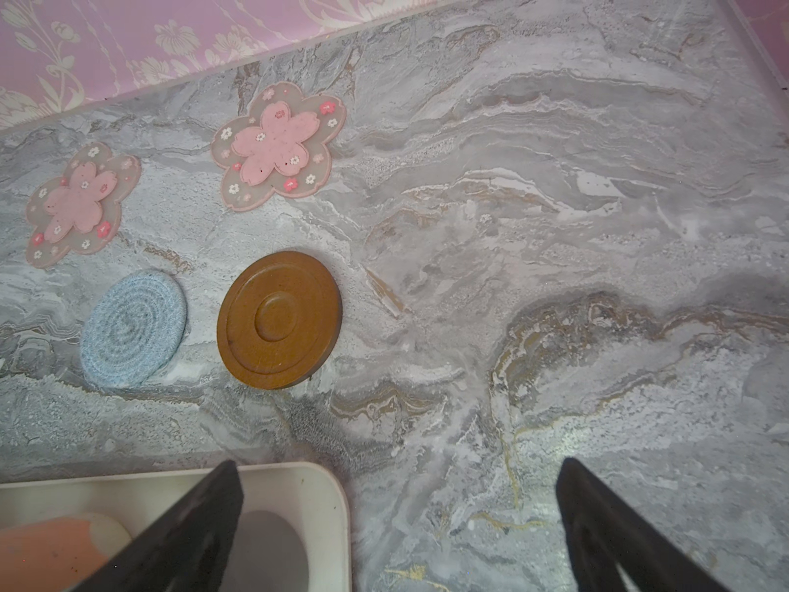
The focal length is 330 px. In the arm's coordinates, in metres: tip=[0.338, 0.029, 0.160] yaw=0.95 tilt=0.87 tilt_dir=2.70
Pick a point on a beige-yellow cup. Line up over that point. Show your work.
Beige-yellow cup: pixel (43, 556)
Spot straight below the gripper: (436, 451)
Error right in the picture ~ -0.225 m
Error up in the picture ~ -0.050 m
Picture right, in the arm's axes = (cos(yaw), sin(yaw)) = (cos(0.95), sin(0.95)) = (0.582, 0.813)
Picture up, in the arm's axes = (-sin(yaw), cos(yaw)) = (-0.813, 0.582)
Move = error right * picture right + error up * picture up = -0.225 * (0.582, 0.813) + (-0.050) * (-0.813, 0.582) = (-0.090, -0.212) m
New position = tip + move = (0.338, 0.029) + (-0.090, -0.212) = (0.248, -0.183) m
Distance to move = sqrt((-0.090)**2 + (-0.212)**2) = 0.230 m
Lined up before the move (within 0.02 m)? 0.230 >= 0.02, so no
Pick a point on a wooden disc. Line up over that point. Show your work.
Wooden disc: pixel (279, 315)
Spot straight below the gripper: (436, 451)
Error right in the picture ~ -0.127 m
Error up in the picture ~ 0.099 m
Picture right, in the arm's axes = (cos(yaw), sin(yaw)) = (cos(0.95), sin(0.95)) = (0.582, 0.813)
Picture up, in the arm's axes = (-sin(yaw), cos(yaw)) = (-0.813, 0.582)
Move = error right * picture right + error up * picture up = -0.127 * (0.582, 0.813) + 0.099 * (-0.813, 0.582) = (-0.154, -0.046) m
New position = tip + move = (0.338, 0.029) + (-0.154, -0.046) = (0.184, -0.017) m
Distance to move = sqrt((-0.154)**2 + (-0.046)**2) = 0.161 m
Lined up before the move (within 0.02 m)? 0.161 >= 0.02, so no
